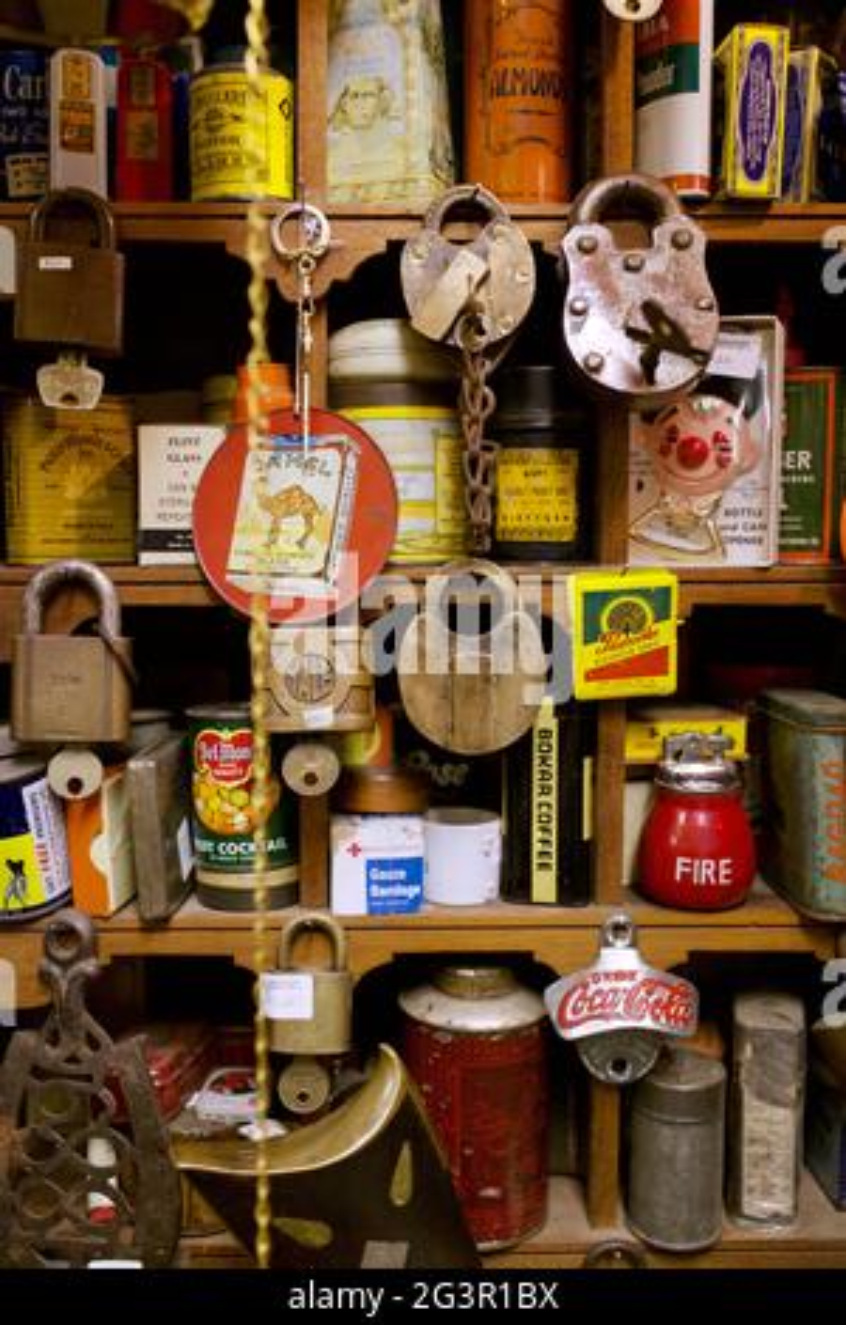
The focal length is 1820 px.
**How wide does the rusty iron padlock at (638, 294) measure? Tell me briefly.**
Approximately 7.4 cm.

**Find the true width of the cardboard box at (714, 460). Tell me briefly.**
I'd estimate 8.5 cm.

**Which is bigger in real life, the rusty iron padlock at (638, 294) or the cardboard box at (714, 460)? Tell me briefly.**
The cardboard box, at its longest.

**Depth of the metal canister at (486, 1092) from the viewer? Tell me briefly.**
Around 99.0 cm.

